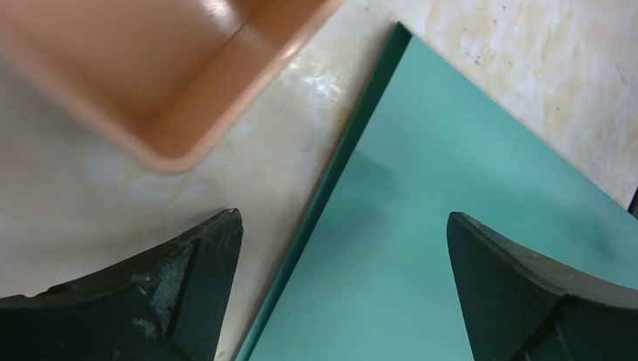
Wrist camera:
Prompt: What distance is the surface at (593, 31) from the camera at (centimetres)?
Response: 23.6 centimetres

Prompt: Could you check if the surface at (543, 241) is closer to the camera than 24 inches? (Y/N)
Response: Y

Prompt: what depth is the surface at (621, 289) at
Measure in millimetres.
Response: 74 millimetres

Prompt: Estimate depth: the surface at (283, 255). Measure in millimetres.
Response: 168 millimetres

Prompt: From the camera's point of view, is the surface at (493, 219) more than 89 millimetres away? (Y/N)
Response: Y

